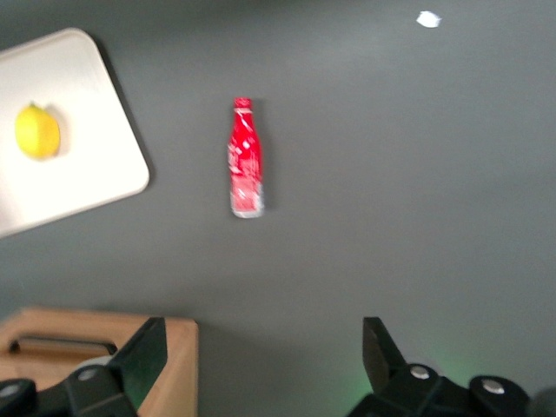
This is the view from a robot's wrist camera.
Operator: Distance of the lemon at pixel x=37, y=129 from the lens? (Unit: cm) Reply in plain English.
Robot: The camera sees the lemon at pixel x=37, y=129 at a depth of 51 cm.
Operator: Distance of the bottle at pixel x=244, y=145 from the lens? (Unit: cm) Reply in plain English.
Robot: The camera sees the bottle at pixel x=244, y=145 at a depth of 53 cm.
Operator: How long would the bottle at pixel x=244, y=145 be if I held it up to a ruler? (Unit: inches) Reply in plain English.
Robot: In real life, the bottle at pixel x=244, y=145 is about 8 in long.
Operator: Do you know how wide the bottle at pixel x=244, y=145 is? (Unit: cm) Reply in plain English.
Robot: Measured across, the bottle at pixel x=244, y=145 comes to 5 cm.
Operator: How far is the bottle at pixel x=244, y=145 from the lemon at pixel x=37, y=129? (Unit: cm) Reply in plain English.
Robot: As the crow flies, the bottle at pixel x=244, y=145 to the lemon at pixel x=37, y=129 is 32 cm.
